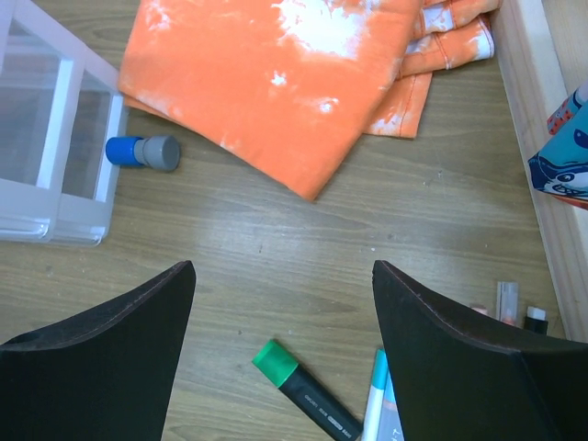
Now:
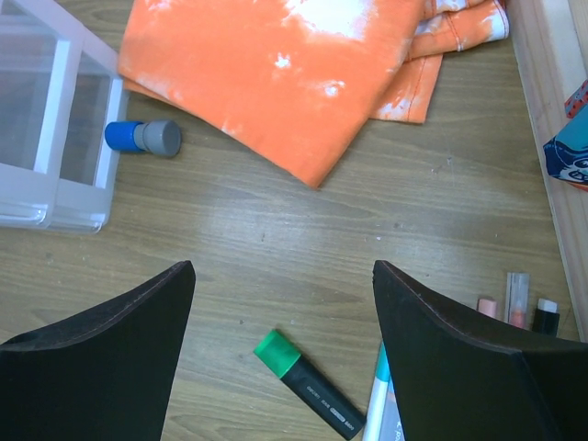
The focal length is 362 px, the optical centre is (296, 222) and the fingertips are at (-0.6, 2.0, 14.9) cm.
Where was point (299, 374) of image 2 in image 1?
[297, 383]
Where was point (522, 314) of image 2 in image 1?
[512, 322]
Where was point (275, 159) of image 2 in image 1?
[272, 173]
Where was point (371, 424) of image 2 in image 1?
[368, 432]
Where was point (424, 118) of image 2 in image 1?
[416, 133]
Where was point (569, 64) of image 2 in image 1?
[550, 84]
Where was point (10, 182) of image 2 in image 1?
[14, 197]
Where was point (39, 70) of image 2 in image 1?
[41, 87]
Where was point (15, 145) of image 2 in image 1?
[16, 160]
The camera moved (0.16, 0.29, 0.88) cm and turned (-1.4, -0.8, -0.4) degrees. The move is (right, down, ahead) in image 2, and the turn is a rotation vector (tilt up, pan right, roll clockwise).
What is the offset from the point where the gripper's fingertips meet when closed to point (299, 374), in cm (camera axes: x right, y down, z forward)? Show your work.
Same point in image 1: (297, 383)
Lens distortion: small
With the camera's turn undone = (297, 383) rotated by (1.4, 0.8, 0.4) degrees = (301, 373)
Disparity in x = 301 - 299 = 2 px, too small to triangulate
Estimated depth: about 29.1 cm
Right of the camera = (x - centre x) * depth / focal length = (299 - 296) * 29.1 / 362 = 0.2 cm
Down from the camera = (y - centre y) * depth / focal length = (374 - 222) * 29.1 / 362 = 12.2 cm
Offset = (right, down, depth) - fingertips = (0.2, 12.2, 29.1) - (-0.6, 2.0, 14.9) = (0.8, 10.2, 14.2) cm
Between the fingers? no
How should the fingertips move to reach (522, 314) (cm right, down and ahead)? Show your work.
Same point in image 1: (512, 322)
Lens distortion: small
With the camera's turn undone = (512, 322) rotated by (1.4, 0.8, 0.4) degrees = (517, 315)
Disparity in x = 517 - 522 = -5 px, too small to triangulate
Estimated depth: about 27.5 cm
Right of the camera: about 17.4 cm
Down from the camera: about 7.1 cm
Offset = (right, down, depth) - fingertips = (17.4, 7.1, 27.5) - (-0.6, 2.0, 14.9) = (18.0, 5.1, 12.6) cm
Between the fingers? no
